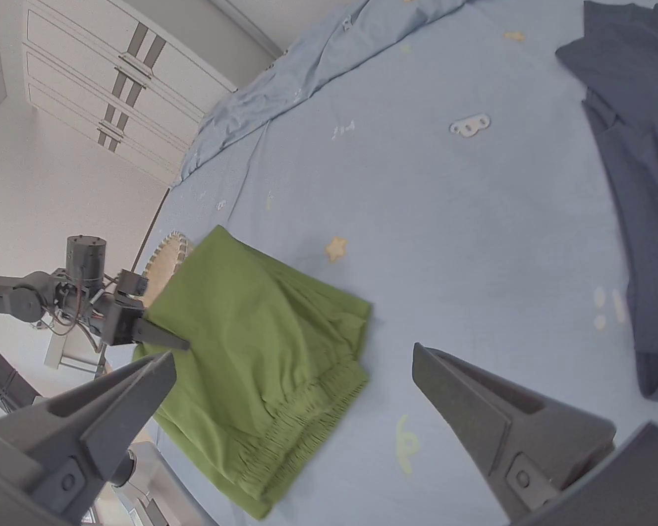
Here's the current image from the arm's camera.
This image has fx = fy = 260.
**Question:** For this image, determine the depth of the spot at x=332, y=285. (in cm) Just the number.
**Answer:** 32.4

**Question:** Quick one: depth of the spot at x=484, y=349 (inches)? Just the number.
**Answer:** 7.9

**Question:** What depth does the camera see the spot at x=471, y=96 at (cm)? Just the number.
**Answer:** 28.6

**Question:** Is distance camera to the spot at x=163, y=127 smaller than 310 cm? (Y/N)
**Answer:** Y.

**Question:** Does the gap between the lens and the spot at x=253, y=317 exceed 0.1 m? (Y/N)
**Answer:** Y.

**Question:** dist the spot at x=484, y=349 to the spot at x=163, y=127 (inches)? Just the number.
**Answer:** 80.8

